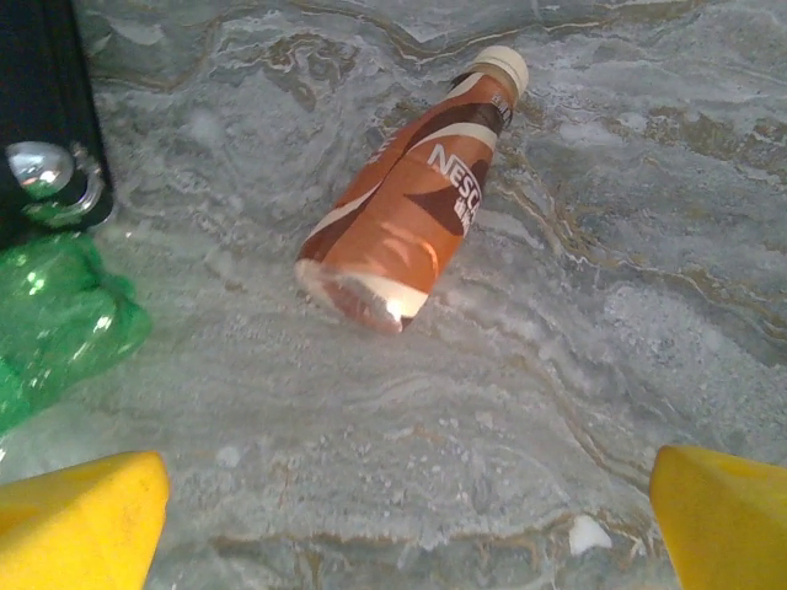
**Question:** If I poke the left side of the brown-labelled slim bottle at (407, 203), as seen in the image, does it move closer to the crushed green bottle at (55, 318)?
**Answer:** no

**Question:** If the robot grabbed at the view's centre and missed the crushed green bottle at (55, 318), on which side of the crushed green bottle at (55, 318) did that attempt land, right or left?
**Answer:** right

**Question:** With scissors working up from the picture's bottom, which of the crushed green bottle at (55, 318) or the brown-labelled slim bottle at (407, 203) do they reach first?
**Answer:** the crushed green bottle

